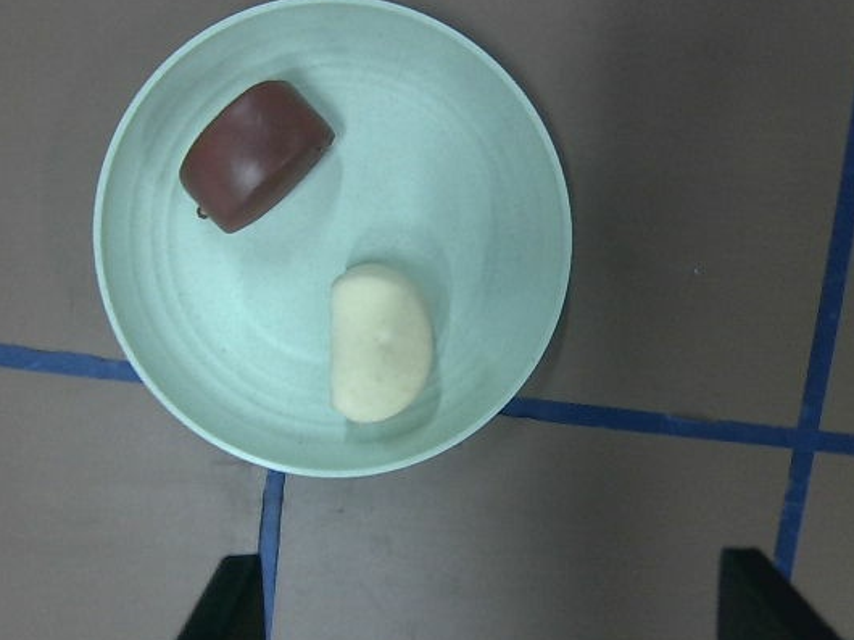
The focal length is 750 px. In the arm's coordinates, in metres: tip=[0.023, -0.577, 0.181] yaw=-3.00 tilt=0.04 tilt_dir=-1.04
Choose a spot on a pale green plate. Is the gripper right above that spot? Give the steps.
Pale green plate: at (435, 182)
Going straight down, the gripper lands at: (465, 403)
Error right in the picture ≈ -0.011 m
Error up in the picture ≈ 0.097 m
Picture right, in the arm's axes = (cos(yaw), sin(yaw)) = (cos(-3.00), sin(-3.00)) = (-0.990, -0.141)
Picture up, in the arm's axes = (-sin(yaw), cos(yaw)) = (0.141, -0.990)
Move = error right × picture right + error up × picture up = -0.011 × (-0.990, -0.141) + 0.097 × (0.141, -0.990) = (0.025, -0.094) m
New position = tip + move = (0.023, -0.577) + (0.025, -0.094) = (0.048, -0.671) m
Distance to move = √(0.025² + (-0.094)²) = 0.097 m
Lined up (within 0.02 m)? 0.097 ≥ 0.02, so no
